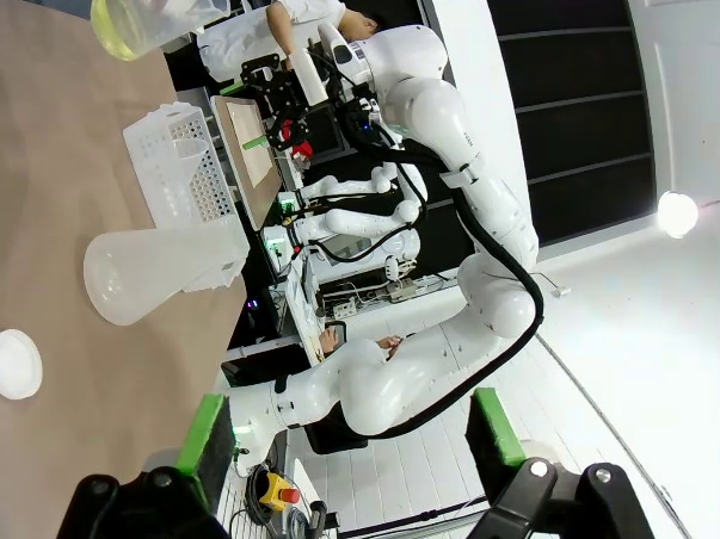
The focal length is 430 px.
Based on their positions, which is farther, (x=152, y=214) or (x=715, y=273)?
(x=715, y=273)

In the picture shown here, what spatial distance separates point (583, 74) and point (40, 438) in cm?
555.2

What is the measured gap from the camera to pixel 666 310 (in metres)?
3.551

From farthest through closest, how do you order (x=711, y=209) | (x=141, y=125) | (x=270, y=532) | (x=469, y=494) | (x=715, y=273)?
(x=711, y=209)
(x=715, y=273)
(x=469, y=494)
(x=270, y=532)
(x=141, y=125)

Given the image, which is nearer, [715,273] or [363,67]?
[363,67]

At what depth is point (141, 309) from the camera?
44.6 centimetres

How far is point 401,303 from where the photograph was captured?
5098 millimetres

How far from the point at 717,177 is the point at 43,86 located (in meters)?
5.956

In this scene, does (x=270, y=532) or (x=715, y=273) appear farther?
(x=715, y=273)

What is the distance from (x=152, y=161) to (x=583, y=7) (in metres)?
5.398

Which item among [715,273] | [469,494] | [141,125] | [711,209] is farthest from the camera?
[711,209]

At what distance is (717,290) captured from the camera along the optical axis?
349.1 cm

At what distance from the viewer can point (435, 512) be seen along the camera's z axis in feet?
4.480

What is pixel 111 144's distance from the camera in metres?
0.499

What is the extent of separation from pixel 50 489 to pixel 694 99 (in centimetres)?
597.6

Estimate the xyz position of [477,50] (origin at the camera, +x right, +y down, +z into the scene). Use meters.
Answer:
(1.217, -2.278, 3.984)

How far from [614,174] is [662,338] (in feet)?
8.230

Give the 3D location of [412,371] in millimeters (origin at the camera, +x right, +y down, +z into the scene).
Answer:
(100, 193, 799)

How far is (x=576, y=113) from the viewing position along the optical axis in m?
4.482

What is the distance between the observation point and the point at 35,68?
1.095 feet

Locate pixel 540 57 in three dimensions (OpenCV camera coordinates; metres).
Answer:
(2.029, -2.391, 4.170)

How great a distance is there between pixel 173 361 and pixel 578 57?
532.8 cm

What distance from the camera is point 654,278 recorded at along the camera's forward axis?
4066 millimetres
